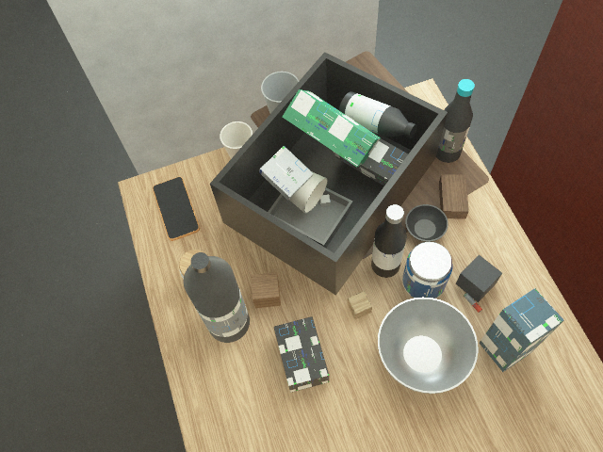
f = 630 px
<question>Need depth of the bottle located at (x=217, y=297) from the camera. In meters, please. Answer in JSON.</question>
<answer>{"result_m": 1.05}</answer>
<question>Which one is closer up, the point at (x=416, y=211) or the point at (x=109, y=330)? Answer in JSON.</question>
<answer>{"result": "point at (x=416, y=211)"}</answer>
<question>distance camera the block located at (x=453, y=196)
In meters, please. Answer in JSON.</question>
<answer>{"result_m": 1.35}</answer>
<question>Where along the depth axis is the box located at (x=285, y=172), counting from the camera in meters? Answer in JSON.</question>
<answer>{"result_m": 1.28}</answer>
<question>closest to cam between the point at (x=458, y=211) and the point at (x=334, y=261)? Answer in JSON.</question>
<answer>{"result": "point at (x=334, y=261)"}</answer>
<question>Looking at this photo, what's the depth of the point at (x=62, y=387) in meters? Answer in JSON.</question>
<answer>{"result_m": 2.17}</answer>
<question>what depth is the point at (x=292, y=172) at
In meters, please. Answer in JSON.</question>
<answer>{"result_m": 1.28}</answer>
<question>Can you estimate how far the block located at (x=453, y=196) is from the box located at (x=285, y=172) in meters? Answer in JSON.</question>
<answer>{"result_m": 0.36}</answer>
